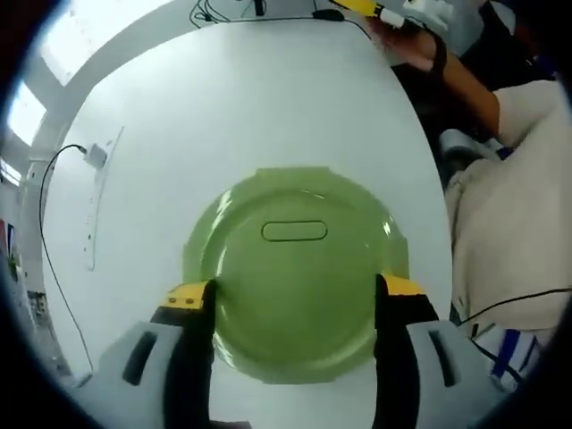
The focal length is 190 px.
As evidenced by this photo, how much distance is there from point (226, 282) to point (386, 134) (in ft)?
0.845

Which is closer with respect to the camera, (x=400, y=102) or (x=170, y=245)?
(x=170, y=245)

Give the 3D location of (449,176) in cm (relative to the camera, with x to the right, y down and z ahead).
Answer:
(38.1, -6.7, 33.7)

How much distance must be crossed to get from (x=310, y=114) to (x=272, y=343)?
25.6cm

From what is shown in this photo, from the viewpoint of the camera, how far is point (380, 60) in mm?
283

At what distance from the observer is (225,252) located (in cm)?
11.8

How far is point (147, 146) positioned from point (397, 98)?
42.5cm

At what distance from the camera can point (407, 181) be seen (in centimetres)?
20.9

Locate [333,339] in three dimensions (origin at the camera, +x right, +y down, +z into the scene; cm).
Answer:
(2.7, 8.6, 9.6)

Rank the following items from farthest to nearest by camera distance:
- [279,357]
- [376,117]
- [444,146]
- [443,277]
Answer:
[444,146] > [376,117] > [443,277] > [279,357]

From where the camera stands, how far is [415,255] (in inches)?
7.28

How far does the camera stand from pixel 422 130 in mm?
231

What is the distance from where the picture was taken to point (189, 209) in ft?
0.669

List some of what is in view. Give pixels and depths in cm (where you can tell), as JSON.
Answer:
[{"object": "green lid", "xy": [295, 267], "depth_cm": 11.3}, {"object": "thin black cable", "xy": [42, 237]}]

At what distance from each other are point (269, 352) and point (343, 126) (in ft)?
0.841

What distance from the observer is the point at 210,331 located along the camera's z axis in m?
0.076

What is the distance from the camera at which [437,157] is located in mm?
379

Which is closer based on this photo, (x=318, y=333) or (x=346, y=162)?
(x=318, y=333)
